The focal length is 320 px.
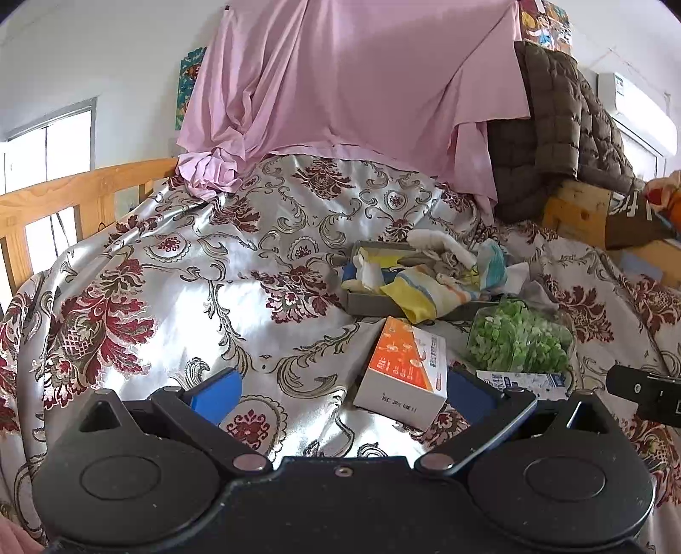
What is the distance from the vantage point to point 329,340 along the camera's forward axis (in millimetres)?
376

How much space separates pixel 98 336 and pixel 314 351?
233mm

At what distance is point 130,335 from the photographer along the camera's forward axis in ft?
0.799

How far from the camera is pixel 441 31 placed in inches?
36.57

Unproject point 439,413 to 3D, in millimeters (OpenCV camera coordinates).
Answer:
(95, 119, 295)

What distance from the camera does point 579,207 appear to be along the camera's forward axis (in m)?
0.668

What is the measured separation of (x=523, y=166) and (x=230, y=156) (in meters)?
0.931

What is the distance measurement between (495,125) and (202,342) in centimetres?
100.1

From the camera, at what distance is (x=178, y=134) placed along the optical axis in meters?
1.072

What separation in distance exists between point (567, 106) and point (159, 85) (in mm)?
1530

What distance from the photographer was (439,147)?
104.8 centimetres

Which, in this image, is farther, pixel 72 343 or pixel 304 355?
pixel 304 355

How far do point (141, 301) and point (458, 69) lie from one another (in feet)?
4.257

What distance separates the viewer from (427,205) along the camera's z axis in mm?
767

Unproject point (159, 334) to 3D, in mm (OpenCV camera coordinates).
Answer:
(-176, 38, 265)

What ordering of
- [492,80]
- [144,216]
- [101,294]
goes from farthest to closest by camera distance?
[492,80] → [144,216] → [101,294]

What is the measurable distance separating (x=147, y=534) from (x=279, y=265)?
1.803 feet

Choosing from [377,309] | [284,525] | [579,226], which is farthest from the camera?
[579,226]

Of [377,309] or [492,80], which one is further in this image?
[492,80]

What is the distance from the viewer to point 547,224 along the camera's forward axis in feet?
2.613

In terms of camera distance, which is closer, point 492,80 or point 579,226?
point 579,226

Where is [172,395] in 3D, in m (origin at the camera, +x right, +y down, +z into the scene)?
(-0.055, 0.032, 0.088)

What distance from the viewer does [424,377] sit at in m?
0.284
